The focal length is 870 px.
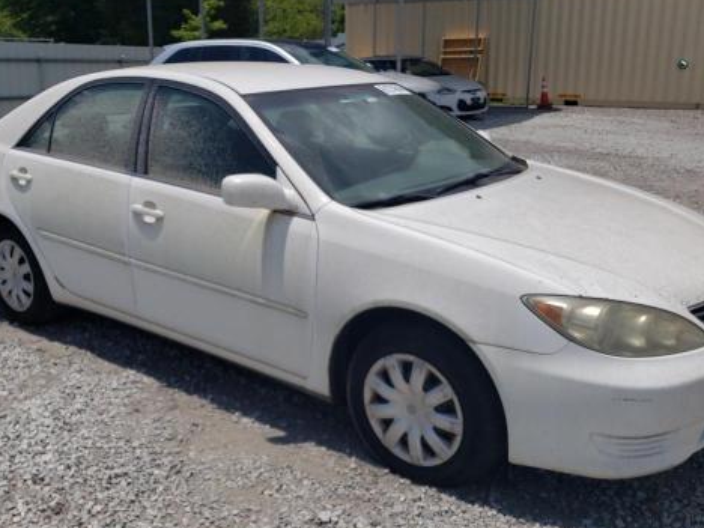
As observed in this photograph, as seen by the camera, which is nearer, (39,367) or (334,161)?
(334,161)

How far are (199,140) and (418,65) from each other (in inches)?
585

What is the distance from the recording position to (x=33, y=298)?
16.5ft

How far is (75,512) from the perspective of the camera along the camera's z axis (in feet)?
10.6

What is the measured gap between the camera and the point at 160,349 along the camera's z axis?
489 cm

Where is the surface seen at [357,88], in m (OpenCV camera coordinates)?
(0.03, -0.89, 4.45)

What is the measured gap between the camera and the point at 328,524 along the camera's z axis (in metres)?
3.15

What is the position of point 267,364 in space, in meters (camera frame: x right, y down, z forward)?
(-0.37, 0.44, 3.83)

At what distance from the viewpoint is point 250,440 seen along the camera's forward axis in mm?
3825

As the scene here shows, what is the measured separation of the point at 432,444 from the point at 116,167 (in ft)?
7.21

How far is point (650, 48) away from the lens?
68.3 ft

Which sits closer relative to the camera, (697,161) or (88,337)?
(88,337)

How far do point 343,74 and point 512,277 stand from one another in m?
1.99

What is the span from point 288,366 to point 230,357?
39cm

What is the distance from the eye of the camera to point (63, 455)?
3659 millimetres

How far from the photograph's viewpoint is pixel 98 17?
140 feet

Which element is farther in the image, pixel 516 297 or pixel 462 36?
pixel 462 36

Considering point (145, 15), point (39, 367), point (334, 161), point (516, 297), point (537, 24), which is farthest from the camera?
point (145, 15)

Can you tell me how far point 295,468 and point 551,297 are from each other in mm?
1293

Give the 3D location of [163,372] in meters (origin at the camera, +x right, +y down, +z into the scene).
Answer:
(-0.99, 0.57, 4.57)

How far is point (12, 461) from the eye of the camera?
3608 mm

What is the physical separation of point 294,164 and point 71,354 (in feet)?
6.38

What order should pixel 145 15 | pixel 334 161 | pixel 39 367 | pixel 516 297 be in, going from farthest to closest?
pixel 145 15 → pixel 39 367 → pixel 334 161 → pixel 516 297
